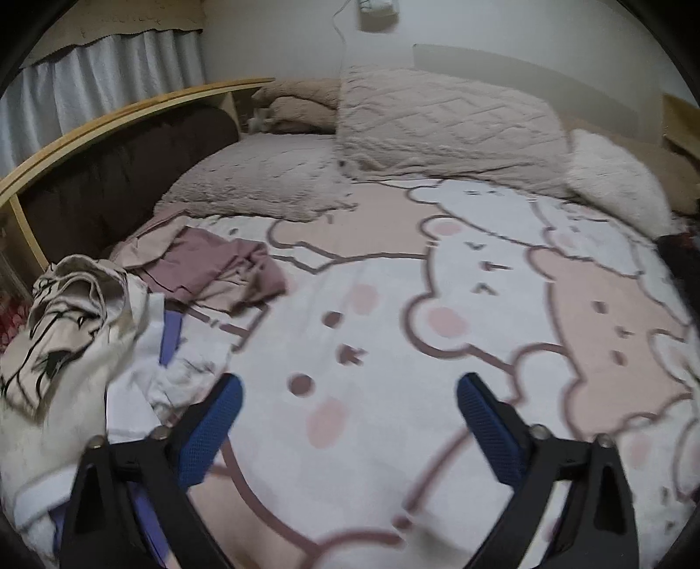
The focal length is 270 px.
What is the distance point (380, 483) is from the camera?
0.169 m

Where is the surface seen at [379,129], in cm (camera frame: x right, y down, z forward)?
(8.0, -42.0, 56.0)

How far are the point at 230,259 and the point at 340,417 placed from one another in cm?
26.0

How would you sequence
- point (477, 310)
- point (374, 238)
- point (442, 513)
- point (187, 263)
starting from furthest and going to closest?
point (374, 238)
point (187, 263)
point (477, 310)
point (442, 513)

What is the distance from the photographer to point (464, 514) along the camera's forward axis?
0.139 m

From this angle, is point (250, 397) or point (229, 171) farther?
point (229, 171)

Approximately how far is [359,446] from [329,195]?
42.9cm

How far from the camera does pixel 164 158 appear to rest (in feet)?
1.465

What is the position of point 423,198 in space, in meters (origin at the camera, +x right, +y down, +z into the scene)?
(0.154, -0.206, 0.500)

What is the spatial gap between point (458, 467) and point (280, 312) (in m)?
0.250

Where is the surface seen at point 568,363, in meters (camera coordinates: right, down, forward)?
(0.235, 0.067, 0.209)

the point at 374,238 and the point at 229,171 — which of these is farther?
the point at 229,171

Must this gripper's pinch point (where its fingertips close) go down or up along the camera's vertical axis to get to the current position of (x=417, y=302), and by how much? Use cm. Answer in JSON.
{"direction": "up", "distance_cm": 3.2}

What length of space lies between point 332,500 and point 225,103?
3.135 ft

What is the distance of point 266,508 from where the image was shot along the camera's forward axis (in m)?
0.154

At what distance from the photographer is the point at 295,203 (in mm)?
458

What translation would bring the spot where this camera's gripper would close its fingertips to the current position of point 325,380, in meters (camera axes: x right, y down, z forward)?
(-0.020, 0.040, 0.114)

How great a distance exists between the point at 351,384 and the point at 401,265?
0.185 meters

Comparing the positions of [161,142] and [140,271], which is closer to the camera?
[140,271]

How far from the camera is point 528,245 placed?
0.357 m

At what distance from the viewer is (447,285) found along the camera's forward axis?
0.320 m

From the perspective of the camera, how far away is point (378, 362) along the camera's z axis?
0.834 ft

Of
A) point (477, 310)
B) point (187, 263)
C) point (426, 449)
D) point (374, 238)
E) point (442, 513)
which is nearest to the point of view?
point (442, 513)

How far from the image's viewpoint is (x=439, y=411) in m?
0.208

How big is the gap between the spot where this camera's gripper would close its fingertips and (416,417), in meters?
0.117

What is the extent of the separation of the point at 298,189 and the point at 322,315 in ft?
0.902

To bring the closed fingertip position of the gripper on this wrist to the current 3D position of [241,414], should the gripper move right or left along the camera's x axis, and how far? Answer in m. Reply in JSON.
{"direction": "left", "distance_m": 0.097}
